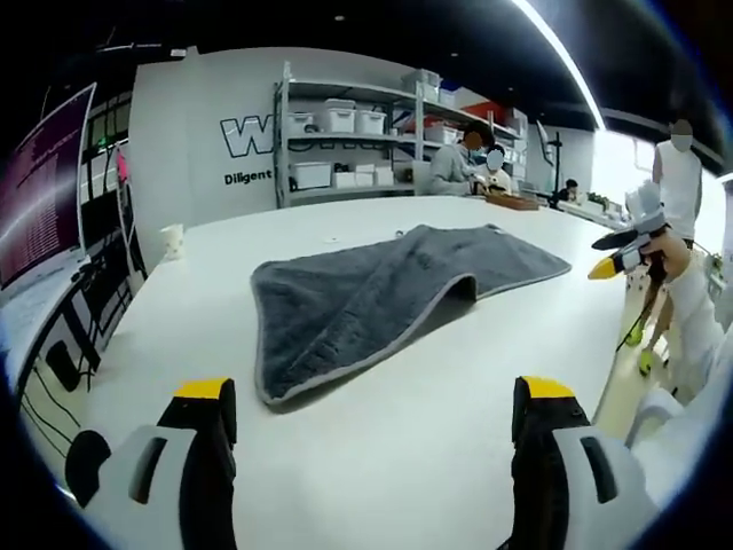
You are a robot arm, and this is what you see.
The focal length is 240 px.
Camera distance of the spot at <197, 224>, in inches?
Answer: 81.5 in
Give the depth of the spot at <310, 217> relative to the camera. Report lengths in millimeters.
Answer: 852 mm
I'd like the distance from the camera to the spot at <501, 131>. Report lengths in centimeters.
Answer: 326.9 cm
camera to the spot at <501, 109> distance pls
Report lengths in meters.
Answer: 3.812 m
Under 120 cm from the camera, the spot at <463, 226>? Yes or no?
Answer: yes
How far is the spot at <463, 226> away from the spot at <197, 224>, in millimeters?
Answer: 2565 mm
